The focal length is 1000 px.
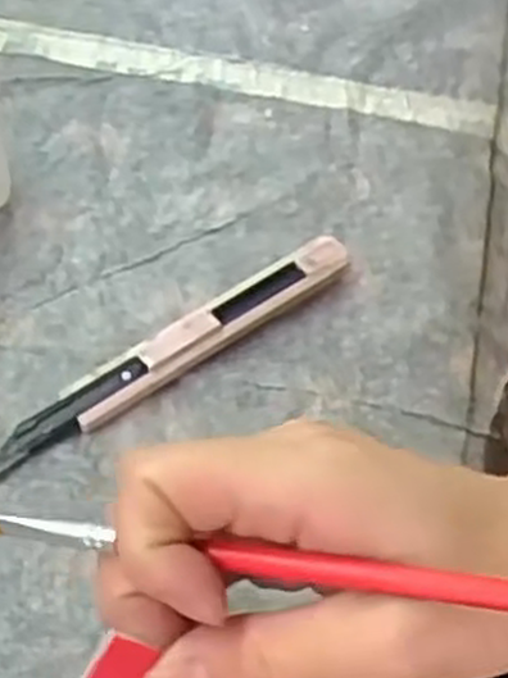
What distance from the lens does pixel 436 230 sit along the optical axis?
38.1 centimetres

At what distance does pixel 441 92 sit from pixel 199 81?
101 millimetres

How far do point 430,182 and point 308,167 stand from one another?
0.05 meters

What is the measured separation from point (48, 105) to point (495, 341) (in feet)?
0.65

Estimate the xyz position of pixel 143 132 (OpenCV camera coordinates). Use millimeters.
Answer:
(-43, -79, 399)

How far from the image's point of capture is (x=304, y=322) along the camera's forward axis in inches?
13.81

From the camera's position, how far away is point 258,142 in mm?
402

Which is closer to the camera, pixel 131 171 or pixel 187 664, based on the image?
pixel 187 664

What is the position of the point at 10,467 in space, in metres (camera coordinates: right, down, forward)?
(-0.075, 0.040, 0.305)

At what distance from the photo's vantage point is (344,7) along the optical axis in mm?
458

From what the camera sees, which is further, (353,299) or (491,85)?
(491,85)

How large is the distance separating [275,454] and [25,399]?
5.61 inches

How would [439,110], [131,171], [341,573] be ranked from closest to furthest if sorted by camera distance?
[341,573], [131,171], [439,110]

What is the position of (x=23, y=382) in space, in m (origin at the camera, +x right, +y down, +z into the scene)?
(-0.075, 0.014, 0.326)

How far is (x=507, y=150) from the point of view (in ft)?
1.40

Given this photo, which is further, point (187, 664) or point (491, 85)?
point (491, 85)

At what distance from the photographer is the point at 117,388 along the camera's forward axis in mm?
320

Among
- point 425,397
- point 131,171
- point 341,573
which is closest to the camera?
point 341,573

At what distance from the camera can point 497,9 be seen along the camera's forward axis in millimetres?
470

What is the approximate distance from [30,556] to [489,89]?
0.28 meters

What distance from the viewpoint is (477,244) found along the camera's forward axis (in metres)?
0.38

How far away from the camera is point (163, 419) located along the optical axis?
1.055ft

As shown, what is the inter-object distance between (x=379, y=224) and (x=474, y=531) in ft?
0.63
